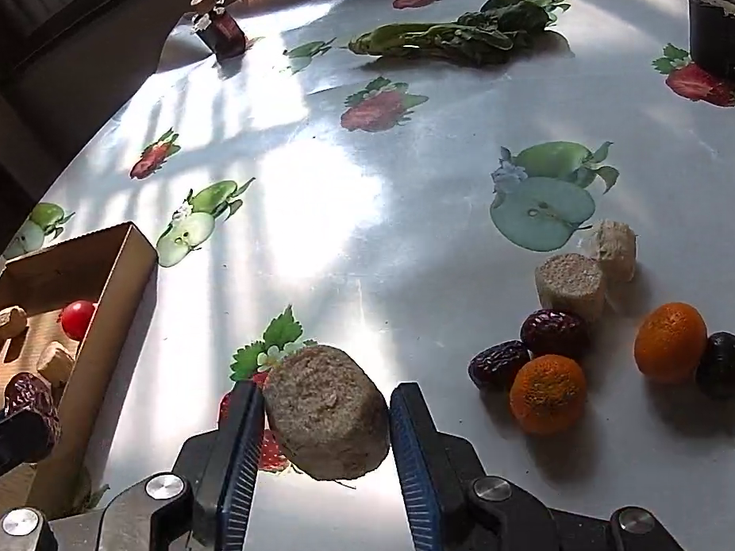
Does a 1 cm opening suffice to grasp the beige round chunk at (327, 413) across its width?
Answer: nope
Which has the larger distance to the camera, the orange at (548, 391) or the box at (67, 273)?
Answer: the box
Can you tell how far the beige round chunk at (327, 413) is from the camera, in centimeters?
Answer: about 11.2 cm
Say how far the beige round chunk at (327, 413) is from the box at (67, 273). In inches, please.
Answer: about 15.1 in
